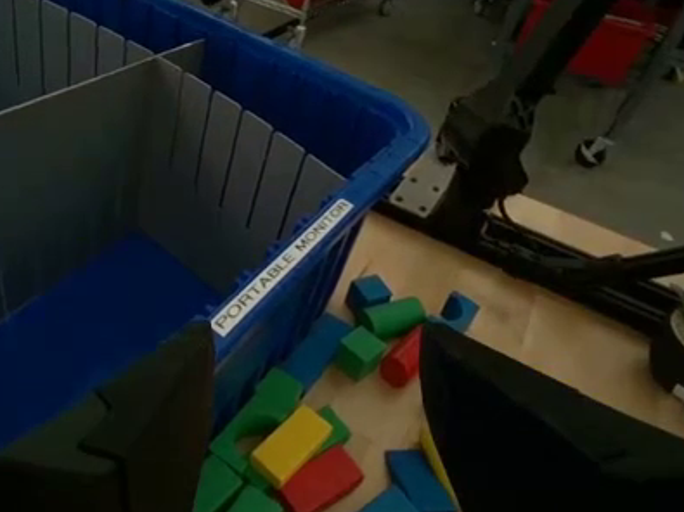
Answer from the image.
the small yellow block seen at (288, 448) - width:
3 centimetres
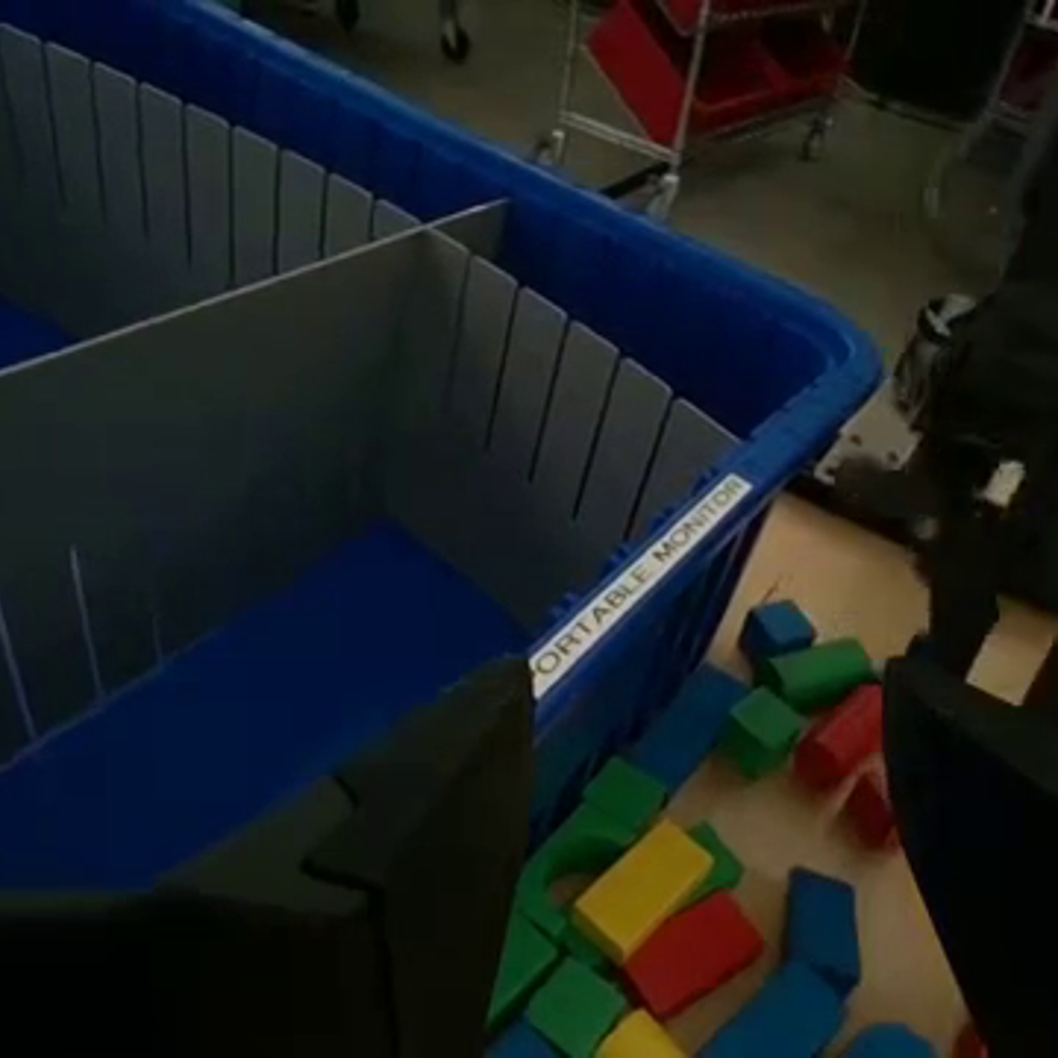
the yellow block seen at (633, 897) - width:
3 centimetres
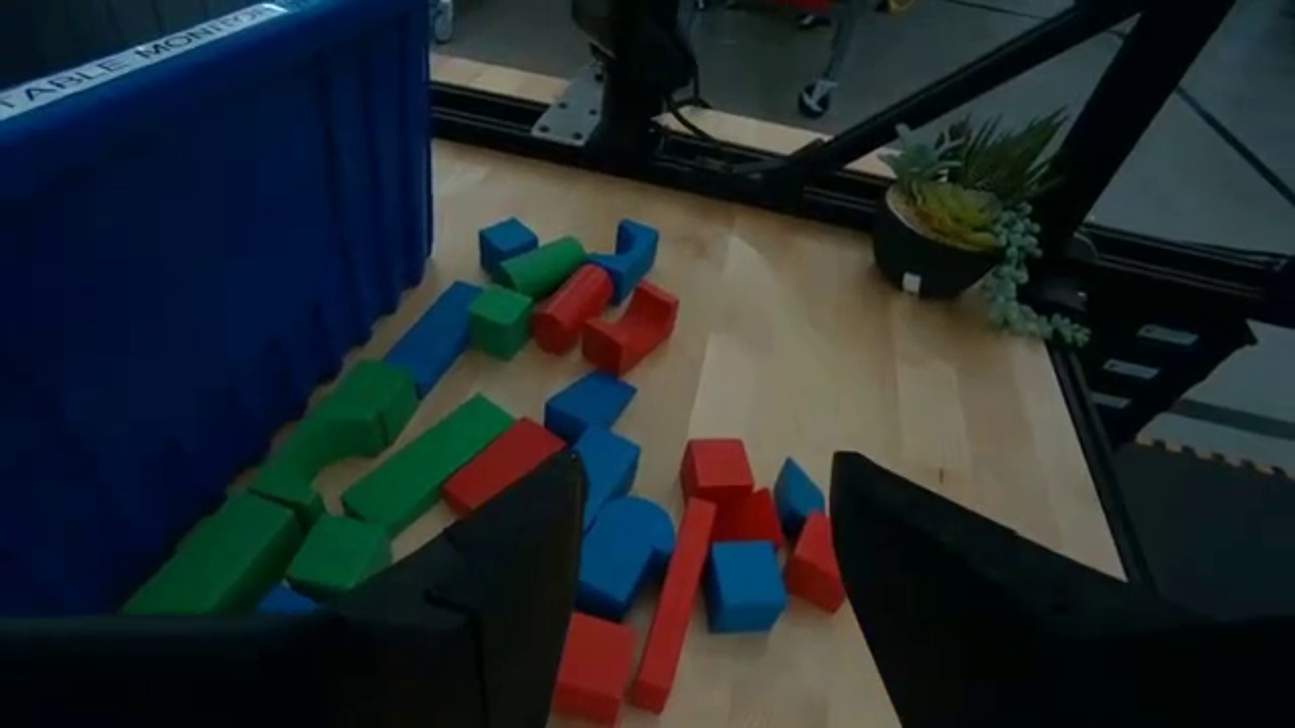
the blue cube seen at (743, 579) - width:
3 centimetres
